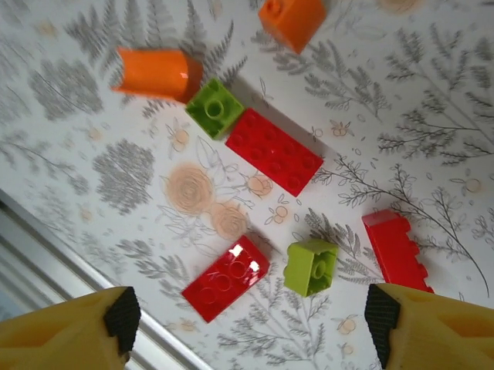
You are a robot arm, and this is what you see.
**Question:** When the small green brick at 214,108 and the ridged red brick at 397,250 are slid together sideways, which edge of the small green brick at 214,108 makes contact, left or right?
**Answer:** Right.

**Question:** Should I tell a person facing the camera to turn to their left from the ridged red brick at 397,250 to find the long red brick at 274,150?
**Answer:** No.

